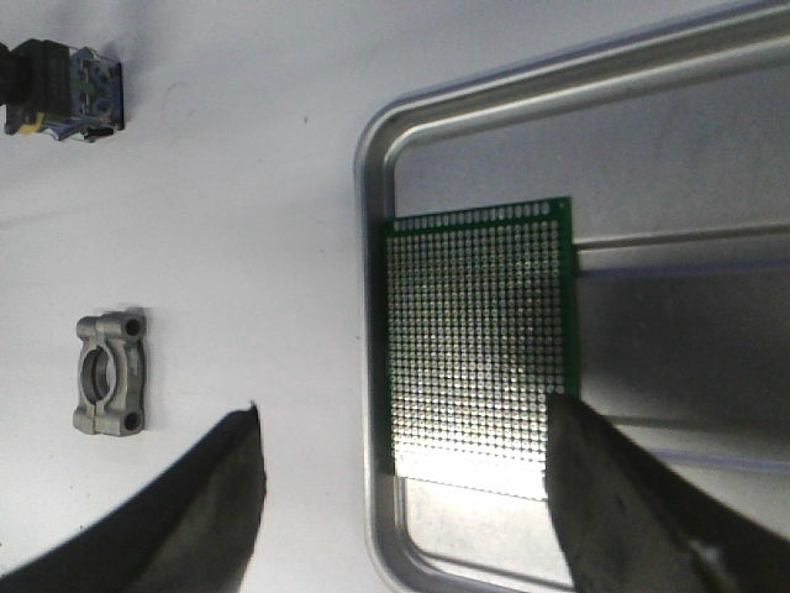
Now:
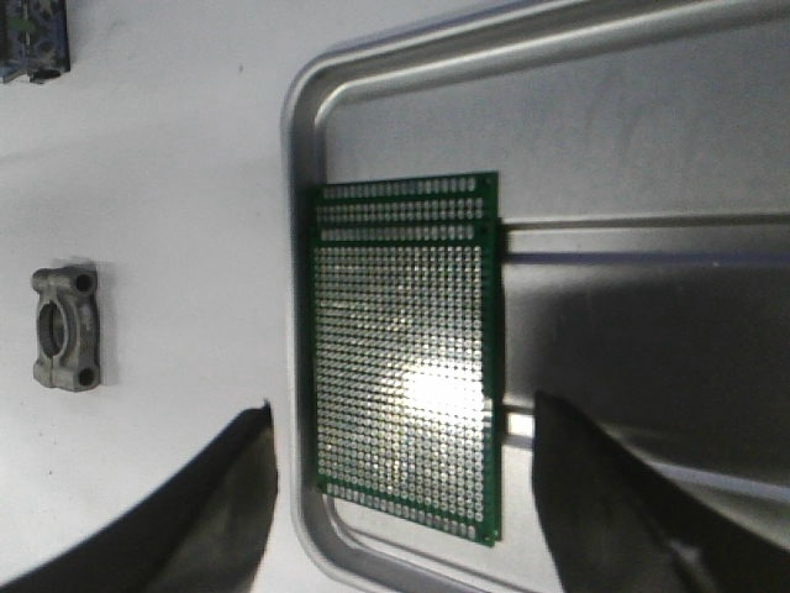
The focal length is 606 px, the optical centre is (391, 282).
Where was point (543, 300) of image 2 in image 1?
[622, 311]
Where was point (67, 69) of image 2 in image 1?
[121, 127]
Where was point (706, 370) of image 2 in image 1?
[786, 364]
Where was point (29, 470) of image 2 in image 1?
[56, 526]
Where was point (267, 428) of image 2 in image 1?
on the gripper
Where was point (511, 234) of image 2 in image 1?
[586, 252]
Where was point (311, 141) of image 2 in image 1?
[381, 180]
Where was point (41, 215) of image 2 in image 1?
[85, 266]
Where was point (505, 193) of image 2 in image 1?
[578, 215]
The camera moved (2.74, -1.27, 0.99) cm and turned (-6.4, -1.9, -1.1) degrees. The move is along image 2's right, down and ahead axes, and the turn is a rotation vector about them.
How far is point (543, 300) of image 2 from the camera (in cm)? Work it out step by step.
In image 1: (622, 311)
Lens distortion: small
With the camera's turn undone = (622, 311) rotated by (6.4, 1.9, 1.1) degrees = (645, 248)
Parallax in x = 645 - 543 = 102 px
Pixels from centre = 645 - 391 = 254 px
Depth = (focal length * move right - pixels from centre * move ahead) / parallax = (606 * 2.74 - 254 * 0.99) / 102 = (1660.44 - 251.46) / 102 = 1408.98 / 102 = 13.8 cm
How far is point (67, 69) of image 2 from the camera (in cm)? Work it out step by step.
In image 1: (121, 127)
Lens distortion: small
With the camera's turn undone = (121, 127) rotated by (6.4, 1.9, 1.1) degrees = (139, 50)
Parallax in x = 139 - 67 = 72 px
Pixels from centre = 139 - 391 = -252 px
Depth = (focal length * move right - pixels from centre * move ahead) / parallax = (606 * 2.74 - (-252) * 0.99) / 72 = (1660.44 - (-249.48)) / 72 = 1909.92 / 72 = 26.5 cm
